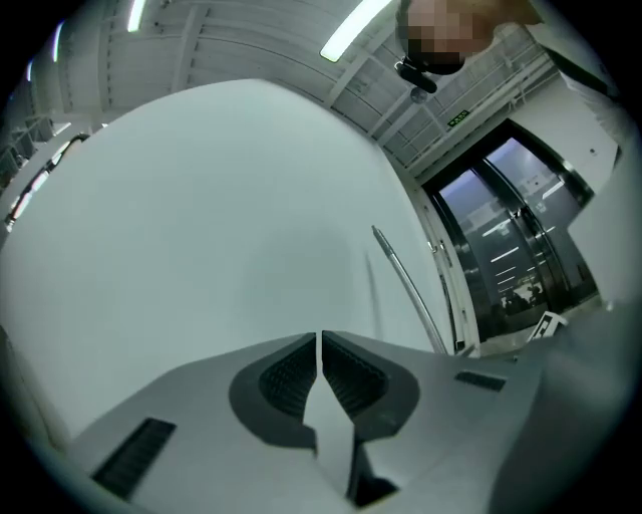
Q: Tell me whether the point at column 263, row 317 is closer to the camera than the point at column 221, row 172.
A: yep
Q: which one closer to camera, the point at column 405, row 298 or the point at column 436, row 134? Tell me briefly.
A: The point at column 405, row 298 sits closer.
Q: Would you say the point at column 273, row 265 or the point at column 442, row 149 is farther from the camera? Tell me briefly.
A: The point at column 442, row 149, it's more distant.
